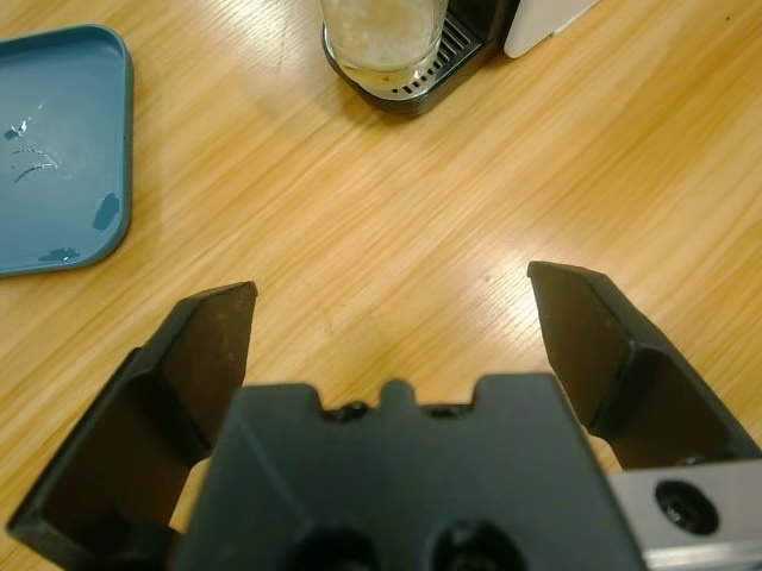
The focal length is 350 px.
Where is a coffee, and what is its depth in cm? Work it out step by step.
Pixel: (387, 80)
Endpoints: (331, 44), (437, 44)
Apparent size = 437 - 331 = 106 px
Actual size: about 5.9 cm
Distance = focal length * actual size / apparent size = 350 * 5.9 / 106 = 19.5 cm
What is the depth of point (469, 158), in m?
0.23
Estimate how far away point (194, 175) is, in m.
0.23
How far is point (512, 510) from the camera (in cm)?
4.1
